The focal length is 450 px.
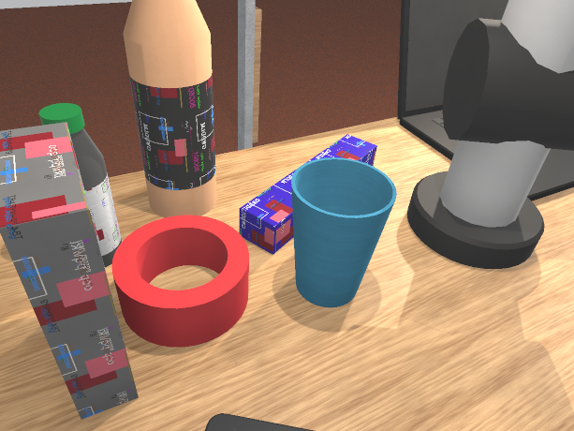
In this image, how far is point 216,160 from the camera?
1.936 feet

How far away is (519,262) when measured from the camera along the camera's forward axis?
46.1 centimetres

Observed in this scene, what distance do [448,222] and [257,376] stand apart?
251mm

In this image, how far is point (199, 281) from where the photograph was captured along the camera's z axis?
1.382ft

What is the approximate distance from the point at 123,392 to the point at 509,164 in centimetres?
37.8

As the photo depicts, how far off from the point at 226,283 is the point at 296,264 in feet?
0.237

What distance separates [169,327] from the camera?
34.8cm

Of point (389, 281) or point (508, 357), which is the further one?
point (389, 281)

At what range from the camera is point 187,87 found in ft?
1.323

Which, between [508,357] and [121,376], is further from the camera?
[508,357]

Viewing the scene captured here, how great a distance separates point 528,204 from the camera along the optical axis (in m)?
0.496

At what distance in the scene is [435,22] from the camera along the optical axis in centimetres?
67.2

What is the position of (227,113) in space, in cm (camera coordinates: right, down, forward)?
(-34.5, -58.5, 258.5)

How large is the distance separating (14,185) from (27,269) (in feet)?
0.142

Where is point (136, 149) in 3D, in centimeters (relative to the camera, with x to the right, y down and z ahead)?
(-74.2, -32.5, 221.3)

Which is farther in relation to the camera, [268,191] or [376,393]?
[268,191]

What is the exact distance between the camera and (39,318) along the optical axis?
24.5 cm

